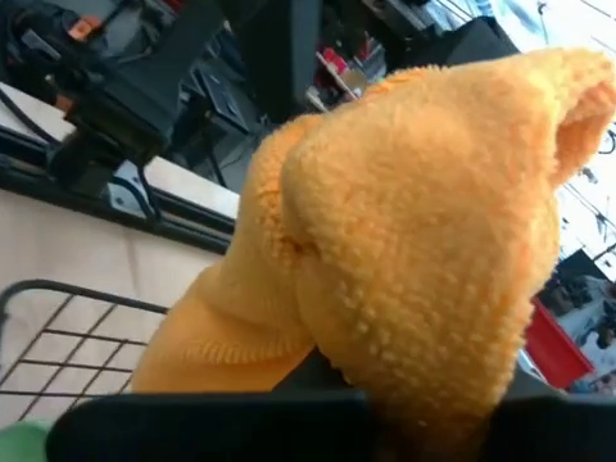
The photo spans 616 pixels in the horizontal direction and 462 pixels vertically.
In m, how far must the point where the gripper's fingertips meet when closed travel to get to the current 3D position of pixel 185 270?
0.458

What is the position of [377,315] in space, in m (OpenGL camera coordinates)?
(0.011, -0.013, -0.062)

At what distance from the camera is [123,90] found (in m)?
0.404

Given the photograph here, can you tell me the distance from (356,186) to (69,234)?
0.441m

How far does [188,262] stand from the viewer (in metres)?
0.543

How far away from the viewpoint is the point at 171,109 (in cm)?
42.6

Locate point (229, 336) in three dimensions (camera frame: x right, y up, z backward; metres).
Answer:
(-0.018, -0.025, -0.101)

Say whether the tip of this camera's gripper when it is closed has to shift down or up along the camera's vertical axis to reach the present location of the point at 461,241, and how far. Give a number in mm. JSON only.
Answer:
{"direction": "up", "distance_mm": 18}

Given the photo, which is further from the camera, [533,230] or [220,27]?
[220,27]

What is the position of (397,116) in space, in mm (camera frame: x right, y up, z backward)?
(15, 19, -69)

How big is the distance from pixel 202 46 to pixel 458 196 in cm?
42.7

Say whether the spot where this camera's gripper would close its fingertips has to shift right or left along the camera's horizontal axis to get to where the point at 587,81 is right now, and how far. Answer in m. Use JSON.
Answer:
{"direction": "right", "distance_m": 0.030}

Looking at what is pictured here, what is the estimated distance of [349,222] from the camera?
6.6 cm

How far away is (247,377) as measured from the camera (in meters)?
0.100

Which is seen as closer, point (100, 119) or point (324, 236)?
point (324, 236)

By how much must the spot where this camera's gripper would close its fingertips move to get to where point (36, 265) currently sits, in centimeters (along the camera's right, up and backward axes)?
(-25.8, -1.1, -27.8)

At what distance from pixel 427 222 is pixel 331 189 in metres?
0.016

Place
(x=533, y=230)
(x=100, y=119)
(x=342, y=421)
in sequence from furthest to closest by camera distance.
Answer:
(x=100, y=119) → (x=533, y=230) → (x=342, y=421)

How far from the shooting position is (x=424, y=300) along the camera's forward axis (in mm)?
61

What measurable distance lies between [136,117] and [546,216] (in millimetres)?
416

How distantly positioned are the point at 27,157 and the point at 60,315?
17.5 centimetres

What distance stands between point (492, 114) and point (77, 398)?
37.3 centimetres

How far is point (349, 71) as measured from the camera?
13.213 ft

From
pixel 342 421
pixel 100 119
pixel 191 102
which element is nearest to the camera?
pixel 342 421

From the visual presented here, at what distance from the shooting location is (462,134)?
0.064 meters

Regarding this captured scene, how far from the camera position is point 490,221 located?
0.195 feet

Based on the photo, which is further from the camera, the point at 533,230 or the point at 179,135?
the point at 179,135
